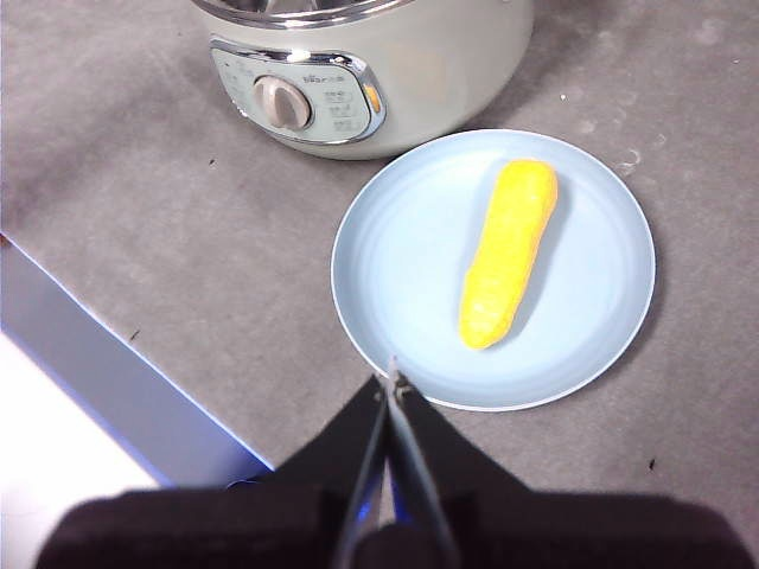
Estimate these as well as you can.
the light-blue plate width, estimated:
20.0 centimetres.
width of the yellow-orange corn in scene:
3.6 centimetres.
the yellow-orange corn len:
13.1 centimetres.
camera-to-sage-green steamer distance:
33.7 centimetres.
